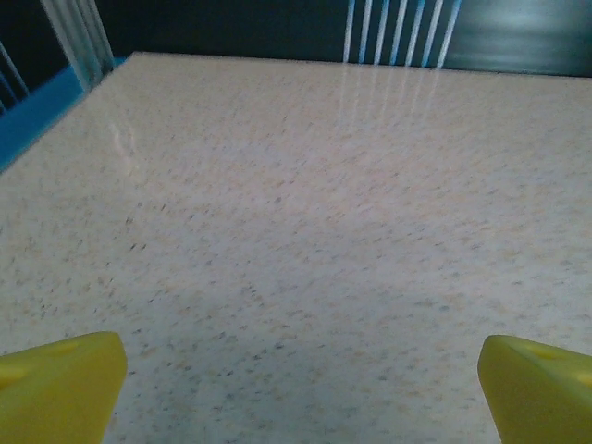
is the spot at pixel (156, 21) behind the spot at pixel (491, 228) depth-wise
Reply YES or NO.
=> YES.
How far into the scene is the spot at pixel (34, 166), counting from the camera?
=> Depth: 0.287 meters.
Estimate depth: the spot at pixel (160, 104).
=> I'd say 0.359 meters.
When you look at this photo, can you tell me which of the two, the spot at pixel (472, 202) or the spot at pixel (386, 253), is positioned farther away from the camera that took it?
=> I think the spot at pixel (472, 202).
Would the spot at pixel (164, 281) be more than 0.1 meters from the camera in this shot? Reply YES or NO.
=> YES.
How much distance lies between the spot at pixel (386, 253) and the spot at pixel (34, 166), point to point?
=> roughly 0.282 meters
